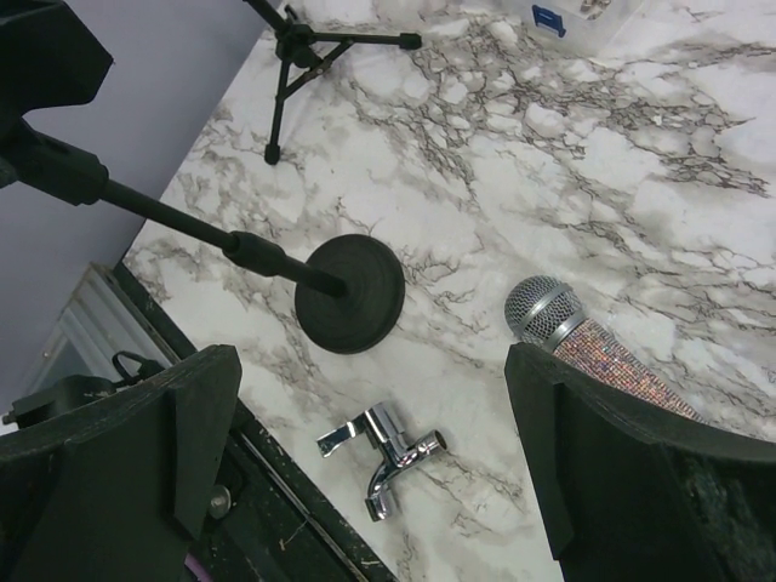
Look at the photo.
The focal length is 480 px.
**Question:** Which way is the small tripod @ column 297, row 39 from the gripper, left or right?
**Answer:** Left.

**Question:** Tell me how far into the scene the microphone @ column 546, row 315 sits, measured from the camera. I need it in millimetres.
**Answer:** 309 mm.

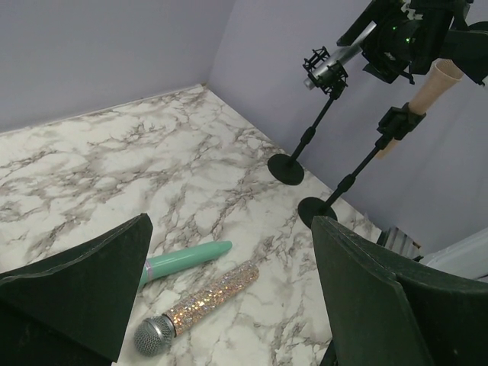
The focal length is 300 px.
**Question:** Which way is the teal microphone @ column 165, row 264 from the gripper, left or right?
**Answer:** Left.

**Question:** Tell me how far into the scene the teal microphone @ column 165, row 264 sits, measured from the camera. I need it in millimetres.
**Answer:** 482 mm.

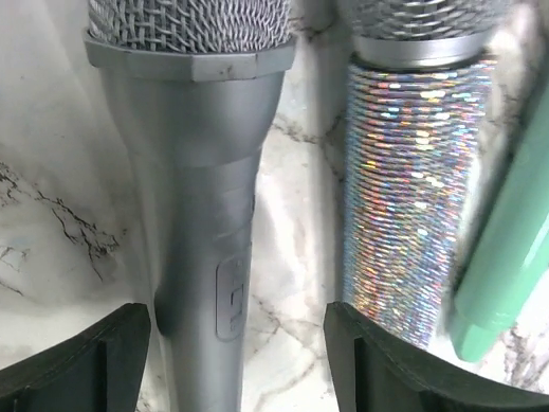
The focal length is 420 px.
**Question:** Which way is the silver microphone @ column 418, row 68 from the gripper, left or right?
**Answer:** Right.

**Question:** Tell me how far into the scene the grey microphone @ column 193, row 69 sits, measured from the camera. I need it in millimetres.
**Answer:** 85 mm.

